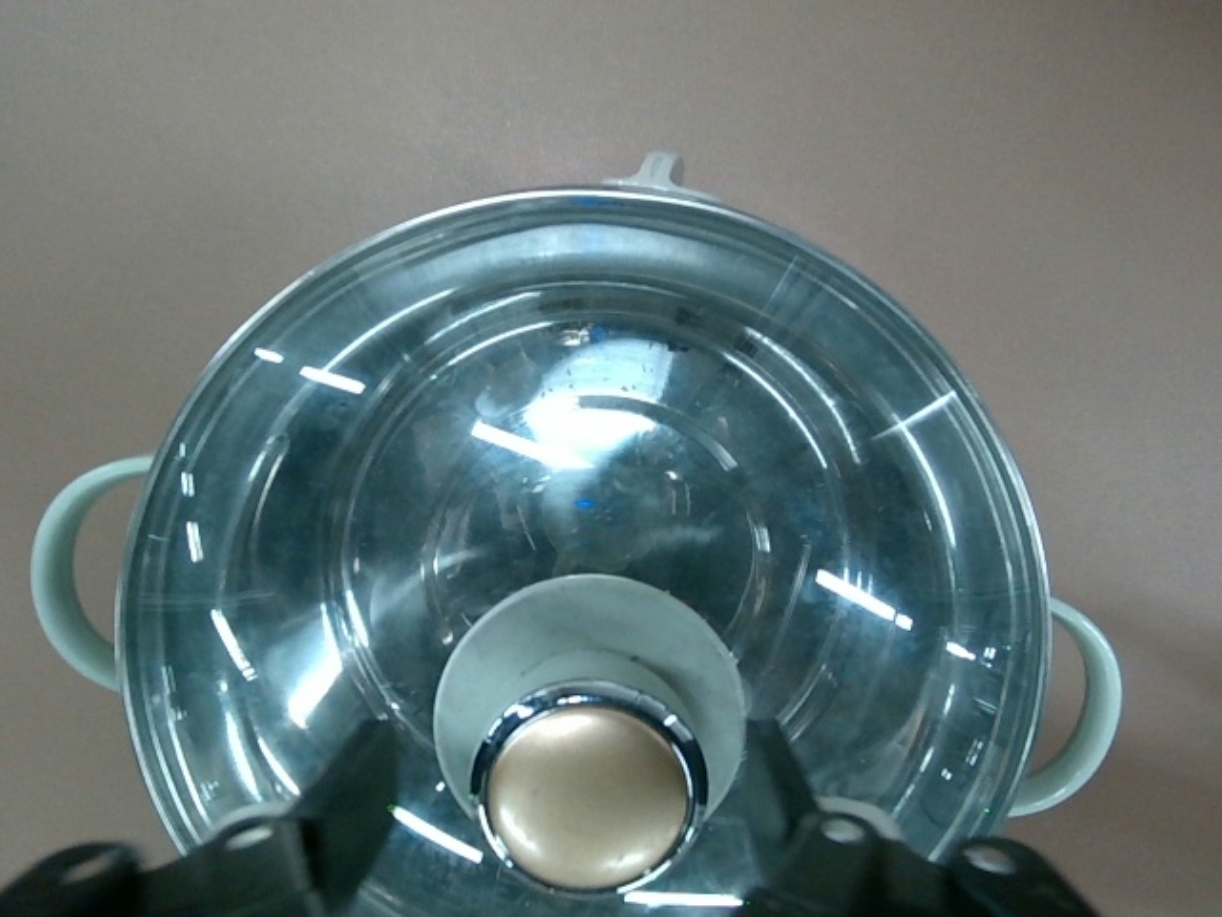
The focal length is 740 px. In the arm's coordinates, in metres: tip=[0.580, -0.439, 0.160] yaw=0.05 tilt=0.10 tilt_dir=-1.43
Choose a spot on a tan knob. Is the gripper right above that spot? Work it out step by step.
Tan knob: pixel (583, 812)
Where the gripper would land: (570, 746)
Error right in the picture: about 0.004 m
Error up in the picture: about 0.003 m
Picture right, in the arm's axes = (cos(yaw), sin(yaw)) = (cos(0.05), sin(0.05)) = (0.999, 0.050)
Picture up, in the arm's axes = (-sin(yaw), cos(yaw)) = (-0.050, 0.999)
Move = error right * picture right + error up * picture up = 0.004 * (0.999, 0.050) + 0.003 * (-0.050, 0.999) = (0.004, 0.003) m
New position = tip + move = (0.580, -0.439) + (0.004, 0.003) = (0.584, -0.436) m
Length of the move = sqrt(0.004^2 + 0.003^2) = 0.005 m
Lined up (within 0.02 m)? 0.005 < 0.02, so yes
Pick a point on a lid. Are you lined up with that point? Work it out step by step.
Lid: pixel (575, 478)
Where the gripper would land: (570, 746)
Error right in the picture: about -0.001 m
Error up in the picture: about 0.046 m
Picture right, in the arm's axes = (cos(yaw), sin(yaw)) = (cos(0.05), sin(0.05)) = (0.999, 0.050)
Picture up, in the arm's axes = (-sin(yaw), cos(yaw)) = (-0.050, 0.999)
Move = error right * picture right + error up * picture up = -0.001 * (0.999, 0.050) + 0.046 * (-0.050, 0.999) = (-0.003, 0.046) m
New position = tip + move = (0.580, -0.439) + (-0.003, 0.046) = (0.577, -0.393) m
Length of the move = sqrt((-0.003)^2 + 0.046^2) = 0.046 m
Lined up (within 0.02 m)? 0.046 >= 0.02, so no
